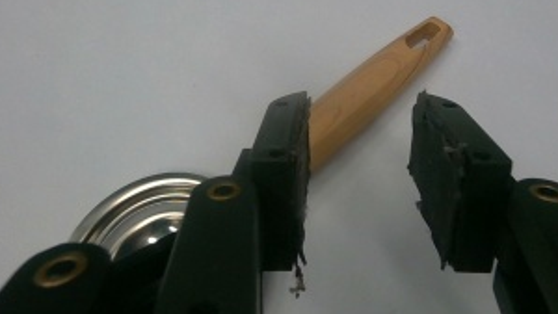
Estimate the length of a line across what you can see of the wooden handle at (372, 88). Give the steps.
True size ≈ 2.2 cm
Edge pixels: (355, 69), (388, 107)
Apparent size = √((388 − 355)² + (107 − 69)²) = 50 px
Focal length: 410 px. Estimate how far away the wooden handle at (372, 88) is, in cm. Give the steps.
Distance from the camera = focal length × true size ÷ apparent size = 410 × 2.2 ÷ 50 = 18.0 cm
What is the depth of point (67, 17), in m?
0.22
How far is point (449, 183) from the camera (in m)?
0.08
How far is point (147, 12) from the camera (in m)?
0.22
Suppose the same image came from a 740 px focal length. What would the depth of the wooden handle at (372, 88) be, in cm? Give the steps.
Distance from the camera = focal length × true size ÷ apparent size = 740 × 2.2 ÷ 50 = 32.6 cm
